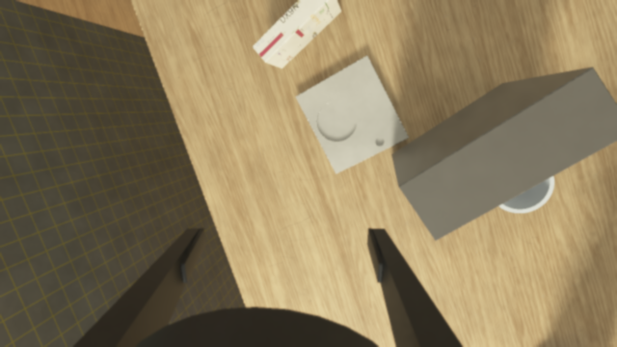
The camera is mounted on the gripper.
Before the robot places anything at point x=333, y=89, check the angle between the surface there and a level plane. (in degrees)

0

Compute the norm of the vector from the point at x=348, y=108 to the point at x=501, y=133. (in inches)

8.5

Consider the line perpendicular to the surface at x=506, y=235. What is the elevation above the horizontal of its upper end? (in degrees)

90

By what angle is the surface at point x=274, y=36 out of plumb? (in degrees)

90

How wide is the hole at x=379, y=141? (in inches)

0.4

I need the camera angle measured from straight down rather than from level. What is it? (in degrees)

15

